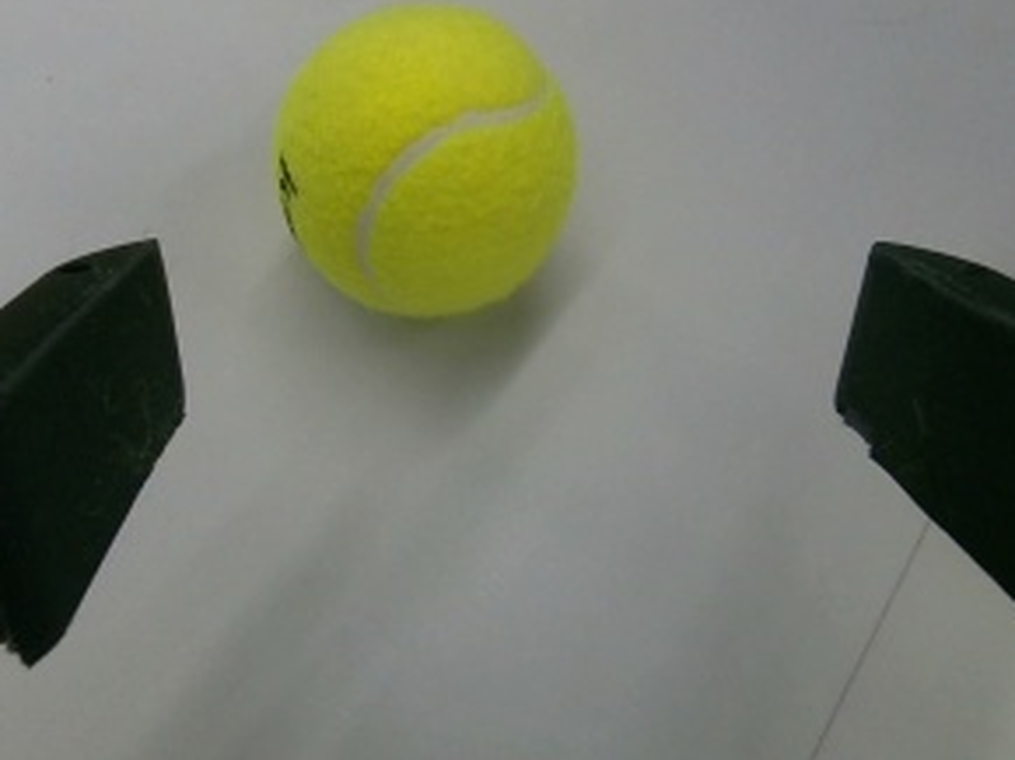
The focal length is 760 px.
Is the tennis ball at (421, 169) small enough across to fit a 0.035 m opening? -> no
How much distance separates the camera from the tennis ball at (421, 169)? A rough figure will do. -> 0.14 m
